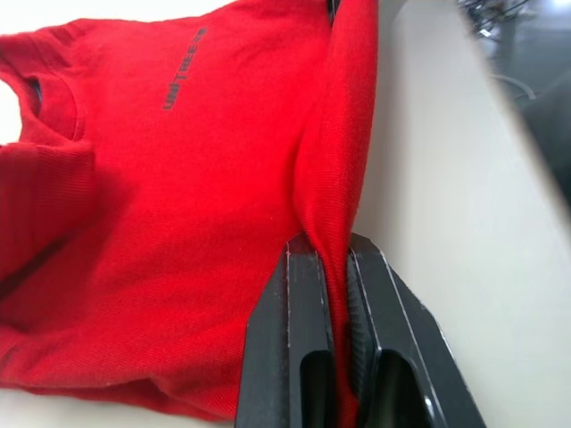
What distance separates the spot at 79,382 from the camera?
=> 9.5 cm
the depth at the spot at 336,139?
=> 8.8 cm
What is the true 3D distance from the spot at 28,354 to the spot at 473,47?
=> 23.1 cm
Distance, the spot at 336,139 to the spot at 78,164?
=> 9.6 cm
